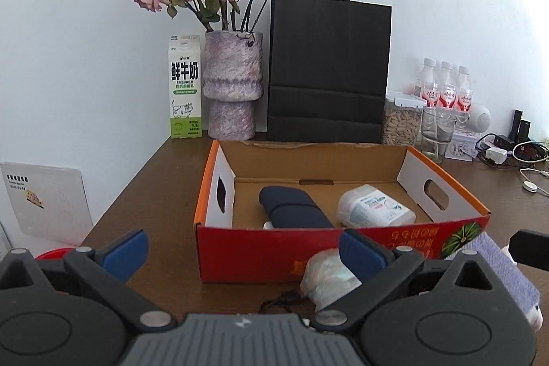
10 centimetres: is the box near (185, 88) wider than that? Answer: no
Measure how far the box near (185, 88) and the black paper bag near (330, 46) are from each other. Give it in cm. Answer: roughly 32.6 centimetres
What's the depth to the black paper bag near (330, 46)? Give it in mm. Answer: roughly 580 millimetres
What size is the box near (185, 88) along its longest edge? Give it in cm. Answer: roughly 23.5 centimetres
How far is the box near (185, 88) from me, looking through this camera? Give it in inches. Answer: roughly 25.3 inches
